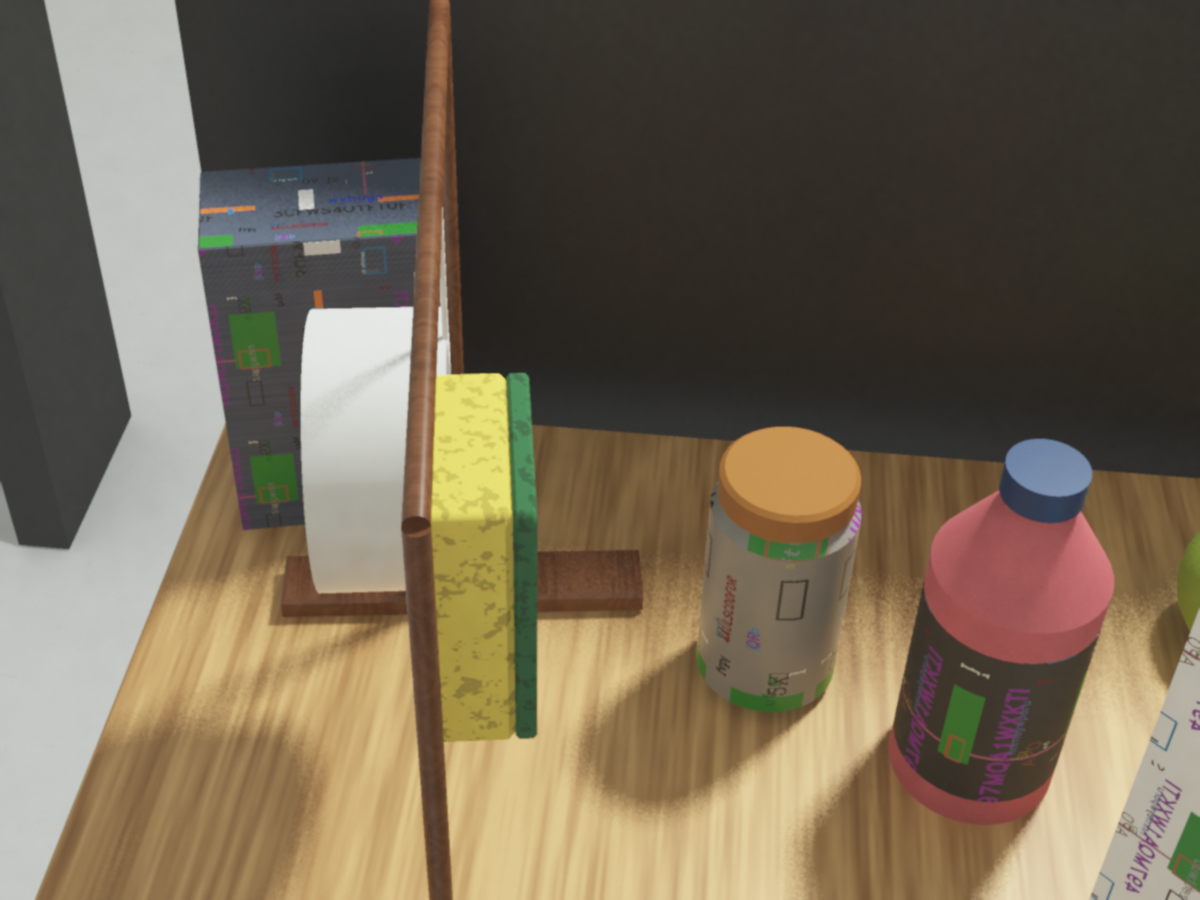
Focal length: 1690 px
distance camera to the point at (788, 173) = 781 millimetres
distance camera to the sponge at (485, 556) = 420 millimetres
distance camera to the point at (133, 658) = 731 millimetres
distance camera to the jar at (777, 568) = 653 millimetres
